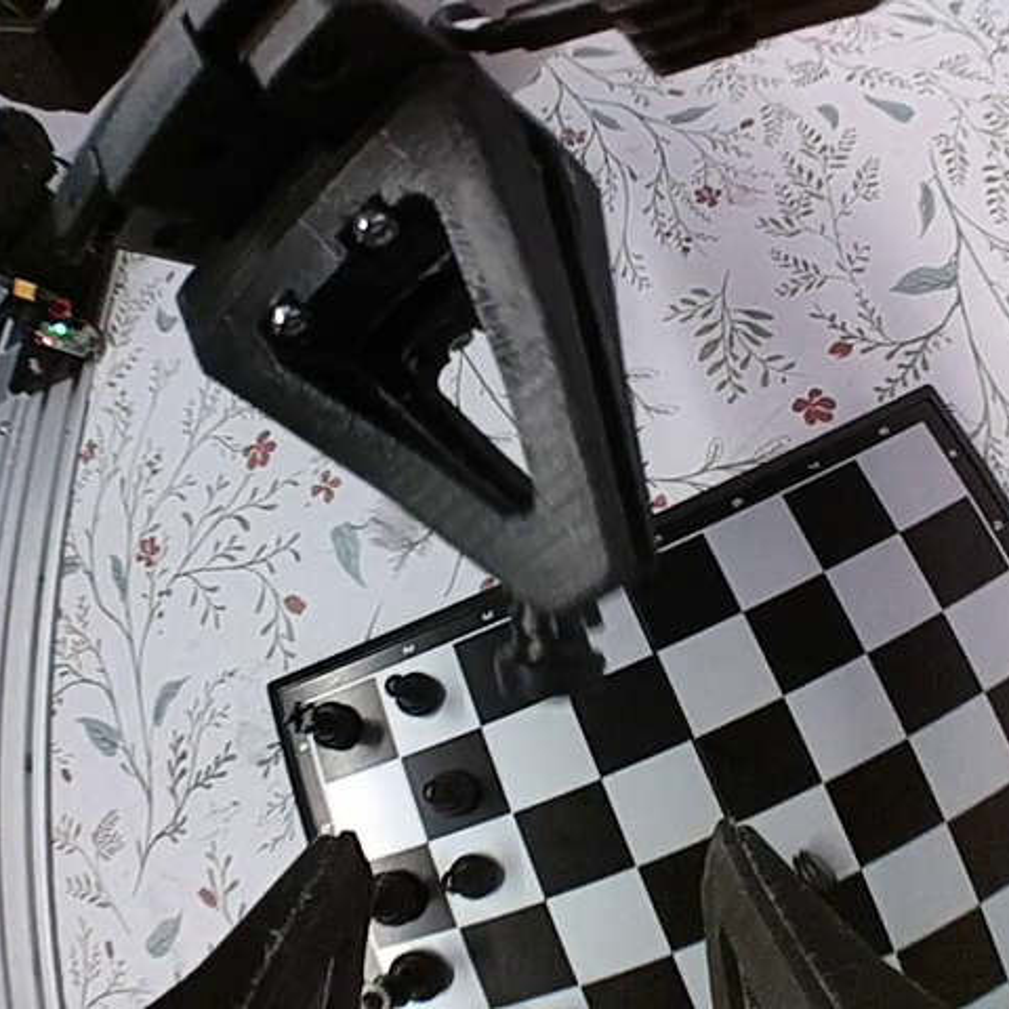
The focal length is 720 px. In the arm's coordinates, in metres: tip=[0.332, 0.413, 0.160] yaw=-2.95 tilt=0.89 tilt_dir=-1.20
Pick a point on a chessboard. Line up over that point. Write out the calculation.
Chessboard: at (852, 671)
Where the gripper would land: (623, 831)
Error right in the image ≈ 0.078 m
Error up in the image ≈ 0.045 m
Image right, in the arm's axes = (cos(yaw), sin(yaw)) = (cos(-2.95), sin(-2.95)) = (-0.982, -0.190)
Image up, in the arm's axes = (-sin(yaw), cos(yaw)) = (0.190, -0.982)
Move = error right * image right + error up * image up = 0.078 * (-0.982, -0.190) + 0.045 * (0.190, -0.982) = (-0.068, -0.059) m
Target = tip + move = (0.332, 0.413) + (-0.068, -0.059) = (0.264, 0.354) m
Length of the move = sqrt((-0.068)^2 + (-0.059)^2) = 0.090 m
Lined up already (within 0.02 m)? 0.090 >= 0.02, so no
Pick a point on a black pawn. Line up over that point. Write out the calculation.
Black pawn: at (419, 694)
Where the gripper would land: (623, 831)
Error right in the image ≈ -0.067 m
Error up in the image ≈ 0.049 m
Image right, in the arm's axes = (cos(yaw), sin(yaw)) = (cos(-2.95), sin(-2.95)) = (-0.982, -0.190)
Image up, in the arm's axes = (-sin(yaw), cos(yaw)) = (0.190, -0.982)
Move = error right * image right + error up * image up = -0.067 * (-0.982, -0.190) + 0.049 * (0.190, -0.982) = (0.075, -0.035) m
Target = tip + move = (0.332, 0.413) + (0.075, -0.035) = (0.407, 0.378) m
Length of the move = sqrt(0.075^2 + (-0.035)^2) = 0.083 m
Lined up already (within 0.02 m)? 0.083 >= 0.02, so no
